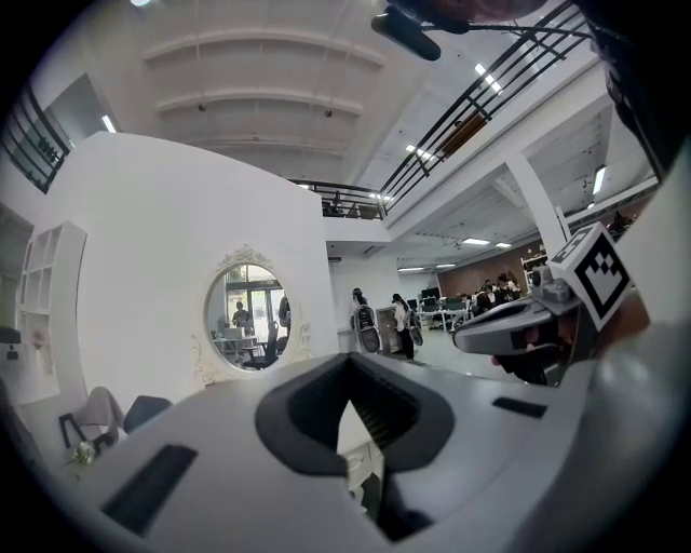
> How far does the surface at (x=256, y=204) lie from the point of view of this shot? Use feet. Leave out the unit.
2.9
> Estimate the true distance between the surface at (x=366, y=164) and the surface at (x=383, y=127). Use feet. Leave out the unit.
3.5
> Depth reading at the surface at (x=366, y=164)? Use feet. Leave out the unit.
12.5
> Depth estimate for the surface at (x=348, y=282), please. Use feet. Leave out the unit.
12.5
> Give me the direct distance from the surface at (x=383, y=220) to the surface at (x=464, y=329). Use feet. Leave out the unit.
11.3
